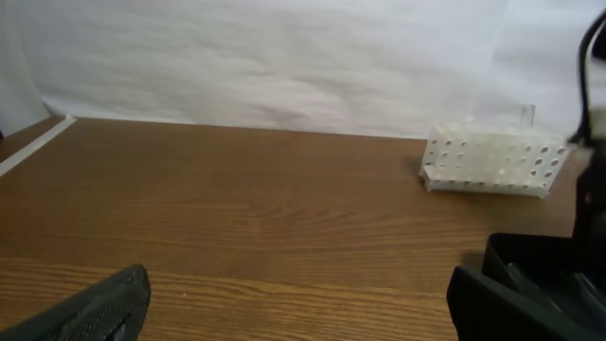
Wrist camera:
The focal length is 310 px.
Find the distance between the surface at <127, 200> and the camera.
16.4 in
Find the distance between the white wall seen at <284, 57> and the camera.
22.5 in
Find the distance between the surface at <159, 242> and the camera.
13.8 in
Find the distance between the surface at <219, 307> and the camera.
11.1 in
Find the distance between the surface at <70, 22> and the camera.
22.4 in
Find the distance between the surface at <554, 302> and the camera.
11.5 in
